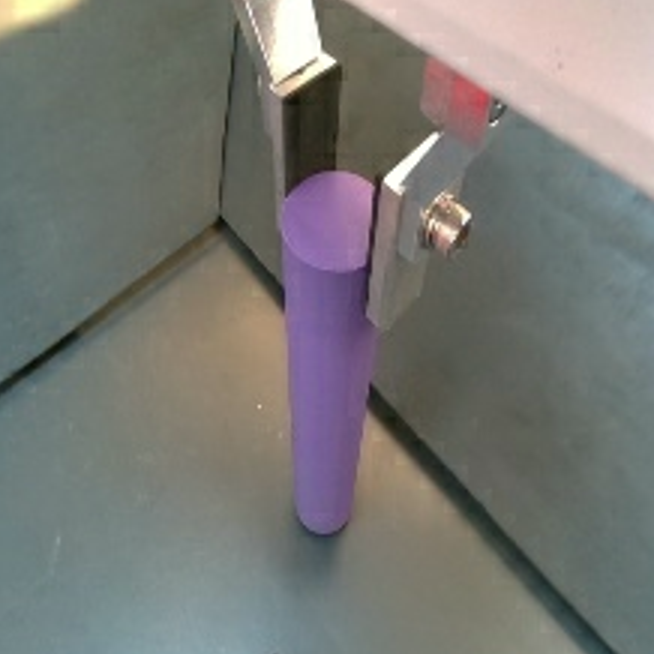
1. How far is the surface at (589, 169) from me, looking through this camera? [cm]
Approx. 23.6 cm
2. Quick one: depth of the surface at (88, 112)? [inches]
Approx. 11.8 in
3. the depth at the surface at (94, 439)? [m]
Approx. 0.273 m
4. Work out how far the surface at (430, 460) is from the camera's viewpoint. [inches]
Approx. 10.9 in
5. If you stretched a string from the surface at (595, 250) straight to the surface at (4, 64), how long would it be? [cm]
Approx. 33.6 cm
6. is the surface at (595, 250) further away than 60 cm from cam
Nope
